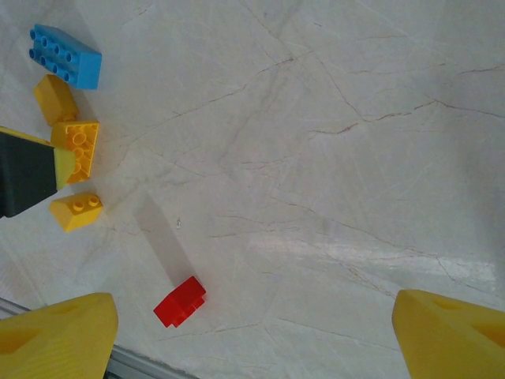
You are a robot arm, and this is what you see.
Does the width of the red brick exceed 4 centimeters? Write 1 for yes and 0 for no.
0
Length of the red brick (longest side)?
4.3 centimeters
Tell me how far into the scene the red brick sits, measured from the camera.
25.0 centimeters
